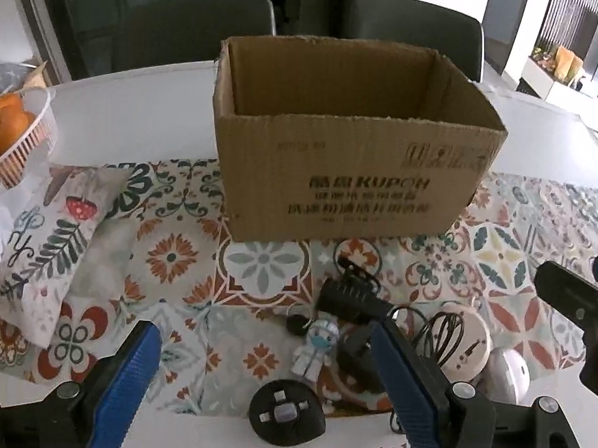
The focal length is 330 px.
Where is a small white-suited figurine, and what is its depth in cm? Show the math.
Location: (323, 334)
Opposite edges: (301, 377), (334, 321)
Size in pixels = √((334 − 301)² + (377 − 321)²) = 65 px
True size ≈ 5.2 cm
Distance = focal length × true size / size in pixels = 330 × 5.2 / 65 = 26.4 cm
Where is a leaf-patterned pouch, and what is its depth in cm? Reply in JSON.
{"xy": [25, 289], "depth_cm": 23.8}
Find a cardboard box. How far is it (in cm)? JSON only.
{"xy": [341, 138], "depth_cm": 21.2}
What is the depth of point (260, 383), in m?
0.250
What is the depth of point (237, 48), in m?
0.285
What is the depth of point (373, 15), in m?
0.618
